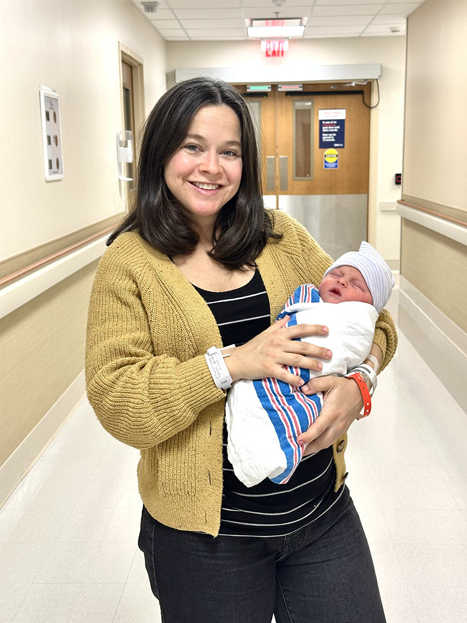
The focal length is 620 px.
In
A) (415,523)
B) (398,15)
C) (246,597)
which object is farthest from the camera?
(398,15)

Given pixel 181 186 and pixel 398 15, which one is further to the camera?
pixel 398 15

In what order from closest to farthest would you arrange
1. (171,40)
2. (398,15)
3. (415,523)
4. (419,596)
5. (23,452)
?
(419,596) < (415,523) < (23,452) < (398,15) < (171,40)

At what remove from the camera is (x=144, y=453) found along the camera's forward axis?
1352mm

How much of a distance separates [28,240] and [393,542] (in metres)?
2.44

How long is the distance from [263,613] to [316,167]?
8001 millimetres

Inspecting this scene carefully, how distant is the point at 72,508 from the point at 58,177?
2080 millimetres

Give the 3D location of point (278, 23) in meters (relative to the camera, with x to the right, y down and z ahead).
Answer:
(0.51, -3.29, 7.07)

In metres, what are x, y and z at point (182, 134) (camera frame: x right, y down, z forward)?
(-0.11, -0.37, 1.30)

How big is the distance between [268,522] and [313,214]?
7.88 metres

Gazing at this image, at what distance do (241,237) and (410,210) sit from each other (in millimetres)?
5556

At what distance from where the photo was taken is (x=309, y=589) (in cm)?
127

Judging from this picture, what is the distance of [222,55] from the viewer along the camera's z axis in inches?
325

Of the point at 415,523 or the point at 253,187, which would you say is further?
the point at 415,523

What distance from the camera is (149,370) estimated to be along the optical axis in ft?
3.86

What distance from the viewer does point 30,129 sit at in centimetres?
350

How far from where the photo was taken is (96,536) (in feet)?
8.93

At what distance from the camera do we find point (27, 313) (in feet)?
11.1

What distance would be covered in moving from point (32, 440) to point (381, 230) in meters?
6.37

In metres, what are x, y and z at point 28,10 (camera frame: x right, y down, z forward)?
(-1.14, -1.68, 3.46)

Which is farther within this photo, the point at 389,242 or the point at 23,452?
the point at 389,242

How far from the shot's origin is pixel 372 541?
2.64 m

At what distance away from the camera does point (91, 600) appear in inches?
91.7
